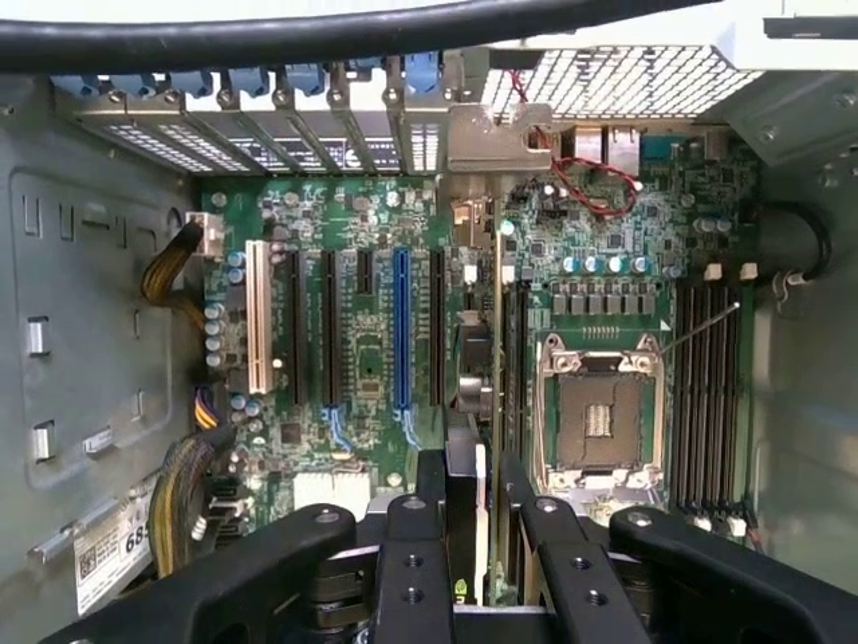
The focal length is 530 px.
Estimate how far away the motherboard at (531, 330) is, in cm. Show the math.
Real size ~ 31.7 cm
Endpoints: (207, 339), (751, 324)
Apparent size = sqrt((751 - 207)**2 + (339 - 324)**2) = 544 px
Distance = focal length * real size / apparent size = 530 * 31.7 / 544 = 30.9 cm
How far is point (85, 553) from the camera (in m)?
0.21
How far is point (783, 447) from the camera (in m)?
0.29
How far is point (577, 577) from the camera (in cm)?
8.1
